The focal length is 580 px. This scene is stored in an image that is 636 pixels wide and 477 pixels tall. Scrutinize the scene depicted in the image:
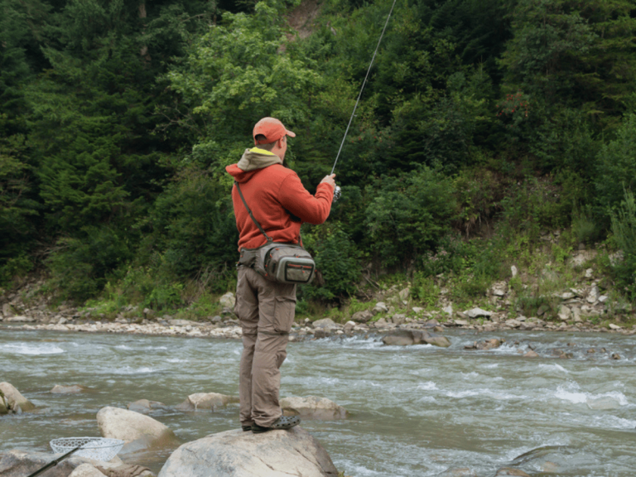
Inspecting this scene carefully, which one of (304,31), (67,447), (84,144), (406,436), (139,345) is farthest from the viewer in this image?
(304,31)

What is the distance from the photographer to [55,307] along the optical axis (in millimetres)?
20271

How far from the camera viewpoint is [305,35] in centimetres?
3244

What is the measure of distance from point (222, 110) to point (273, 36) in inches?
122

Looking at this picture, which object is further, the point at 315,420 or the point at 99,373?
the point at 99,373

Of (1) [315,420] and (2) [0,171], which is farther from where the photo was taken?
(2) [0,171]

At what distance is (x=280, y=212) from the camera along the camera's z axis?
10.8 feet

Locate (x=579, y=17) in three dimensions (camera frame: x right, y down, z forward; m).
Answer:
(7.13, -6.02, 15.57)

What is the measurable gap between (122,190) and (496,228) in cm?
1326

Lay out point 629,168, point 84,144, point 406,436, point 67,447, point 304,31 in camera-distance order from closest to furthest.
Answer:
1. point 67,447
2. point 406,436
3. point 629,168
4. point 84,144
5. point 304,31

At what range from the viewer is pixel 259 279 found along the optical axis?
324 centimetres

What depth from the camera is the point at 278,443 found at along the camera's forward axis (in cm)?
333

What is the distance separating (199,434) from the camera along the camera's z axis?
190 inches

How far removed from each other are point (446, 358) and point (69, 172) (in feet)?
55.0

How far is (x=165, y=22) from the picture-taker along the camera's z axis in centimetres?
2448

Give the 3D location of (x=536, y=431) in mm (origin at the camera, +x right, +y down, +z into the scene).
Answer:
(1828, 1619, 4789)

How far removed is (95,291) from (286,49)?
33.9 feet

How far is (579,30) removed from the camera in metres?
15.4

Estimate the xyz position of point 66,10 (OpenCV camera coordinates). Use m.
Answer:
(-11.81, -10.73, 27.54)

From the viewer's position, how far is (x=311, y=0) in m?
35.2

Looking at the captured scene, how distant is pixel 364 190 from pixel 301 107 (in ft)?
10.5

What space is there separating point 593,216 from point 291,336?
832cm

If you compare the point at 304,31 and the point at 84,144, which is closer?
the point at 84,144
